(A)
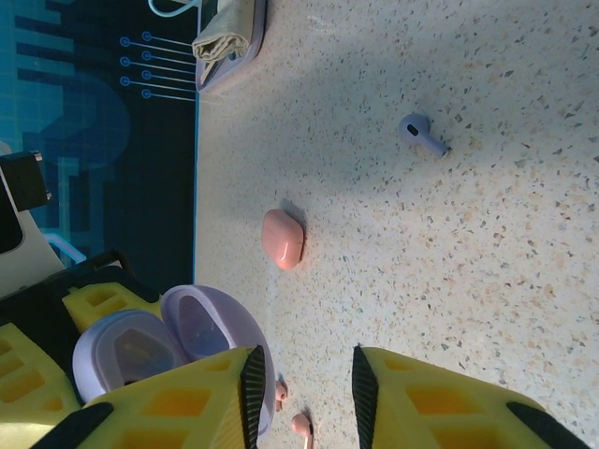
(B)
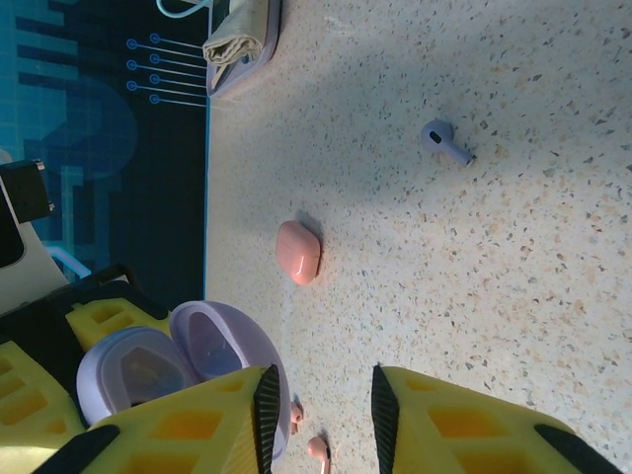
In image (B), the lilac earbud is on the right.
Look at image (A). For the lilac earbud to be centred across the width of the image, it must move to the left.
